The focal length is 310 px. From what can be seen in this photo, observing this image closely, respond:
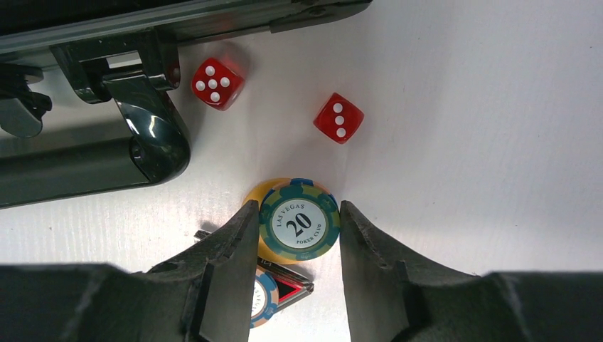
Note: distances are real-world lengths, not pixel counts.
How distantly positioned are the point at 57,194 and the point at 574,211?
0.26m

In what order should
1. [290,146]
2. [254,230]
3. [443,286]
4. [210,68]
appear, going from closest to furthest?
[443,286], [254,230], [210,68], [290,146]

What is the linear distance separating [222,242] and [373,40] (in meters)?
0.11

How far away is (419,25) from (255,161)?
0.10 metres

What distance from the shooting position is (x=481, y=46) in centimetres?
14.1

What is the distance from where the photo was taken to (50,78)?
14.7 centimetres

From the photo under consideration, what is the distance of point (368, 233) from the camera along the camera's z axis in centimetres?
10.0

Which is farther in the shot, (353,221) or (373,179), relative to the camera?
(373,179)

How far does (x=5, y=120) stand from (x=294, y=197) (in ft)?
0.41

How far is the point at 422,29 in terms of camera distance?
140 mm

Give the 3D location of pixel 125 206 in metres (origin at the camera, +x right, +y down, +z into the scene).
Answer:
(-0.096, 0.019, 0.164)

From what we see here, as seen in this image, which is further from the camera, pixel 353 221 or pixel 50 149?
pixel 50 149

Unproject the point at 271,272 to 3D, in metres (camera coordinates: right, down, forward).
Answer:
(-0.017, 0.053, 0.161)

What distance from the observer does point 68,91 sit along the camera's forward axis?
0.486 ft

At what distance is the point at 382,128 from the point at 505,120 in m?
0.06

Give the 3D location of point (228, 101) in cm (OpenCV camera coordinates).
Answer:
(-3.4, -3.1, 13.6)

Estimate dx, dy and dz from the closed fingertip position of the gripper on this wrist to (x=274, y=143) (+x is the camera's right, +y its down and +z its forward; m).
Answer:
(-0.013, -0.031, 0.005)

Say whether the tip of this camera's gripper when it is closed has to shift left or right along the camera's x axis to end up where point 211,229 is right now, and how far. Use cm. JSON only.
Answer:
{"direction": "left", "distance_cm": 4.9}

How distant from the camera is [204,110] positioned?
5.93 inches

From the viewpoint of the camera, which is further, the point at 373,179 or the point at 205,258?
the point at 373,179

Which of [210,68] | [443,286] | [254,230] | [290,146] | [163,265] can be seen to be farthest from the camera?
[290,146]

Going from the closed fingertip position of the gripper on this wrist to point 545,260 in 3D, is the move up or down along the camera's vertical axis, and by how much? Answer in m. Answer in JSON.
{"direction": "down", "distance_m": 0.032}

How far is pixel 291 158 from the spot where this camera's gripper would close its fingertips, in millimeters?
25

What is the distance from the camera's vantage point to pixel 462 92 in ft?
0.48

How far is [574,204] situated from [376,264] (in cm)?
15.1

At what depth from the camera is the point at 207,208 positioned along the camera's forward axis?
16.4cm

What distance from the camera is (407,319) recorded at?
0.05 meters
